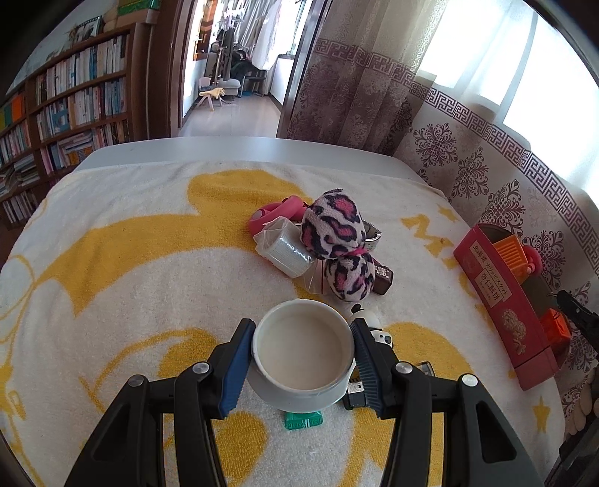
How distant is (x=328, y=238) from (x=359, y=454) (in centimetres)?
15.2

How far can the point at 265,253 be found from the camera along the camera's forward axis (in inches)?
6.86

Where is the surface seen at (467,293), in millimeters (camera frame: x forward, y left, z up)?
(241, -211, -38)

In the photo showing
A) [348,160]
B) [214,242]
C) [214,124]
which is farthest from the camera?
[214,124]

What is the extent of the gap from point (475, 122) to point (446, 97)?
0.313 feet

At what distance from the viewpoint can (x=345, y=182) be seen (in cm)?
34.6

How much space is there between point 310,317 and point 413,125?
0.60m

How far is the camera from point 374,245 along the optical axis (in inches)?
9.71

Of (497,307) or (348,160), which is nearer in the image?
(497,307)

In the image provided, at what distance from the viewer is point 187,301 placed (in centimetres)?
16.2

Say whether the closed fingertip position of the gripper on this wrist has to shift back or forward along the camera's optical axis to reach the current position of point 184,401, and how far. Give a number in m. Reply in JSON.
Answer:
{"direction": "back", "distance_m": 0.074}

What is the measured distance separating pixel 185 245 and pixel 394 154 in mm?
603

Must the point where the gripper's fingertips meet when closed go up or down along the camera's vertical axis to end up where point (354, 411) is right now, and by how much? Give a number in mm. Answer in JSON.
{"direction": "down", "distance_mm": 67}

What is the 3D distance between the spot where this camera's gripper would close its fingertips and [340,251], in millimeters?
59

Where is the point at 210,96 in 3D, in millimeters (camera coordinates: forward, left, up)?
(2372, 1279, 2309)

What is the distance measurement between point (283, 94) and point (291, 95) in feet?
8.48

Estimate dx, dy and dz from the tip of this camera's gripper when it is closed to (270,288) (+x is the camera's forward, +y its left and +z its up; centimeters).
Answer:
(5.8, 2.7, 1.4)

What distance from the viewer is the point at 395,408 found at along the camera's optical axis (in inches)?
2.43

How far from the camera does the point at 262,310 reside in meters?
0.17

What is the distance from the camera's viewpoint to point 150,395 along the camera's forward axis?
6.0 centimetres

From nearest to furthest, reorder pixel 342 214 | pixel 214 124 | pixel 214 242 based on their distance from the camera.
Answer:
pixel 342 214 → pixel 214 242 → pixel 214 124

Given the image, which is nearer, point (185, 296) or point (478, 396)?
point (478, 396)

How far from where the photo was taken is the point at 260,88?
131.09 inches

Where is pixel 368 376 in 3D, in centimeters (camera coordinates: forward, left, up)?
(8.3, -2.7, -4.5)

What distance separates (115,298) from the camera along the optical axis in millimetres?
142

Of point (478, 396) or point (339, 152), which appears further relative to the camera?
point (339, 152)

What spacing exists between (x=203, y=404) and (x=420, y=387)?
73 mm
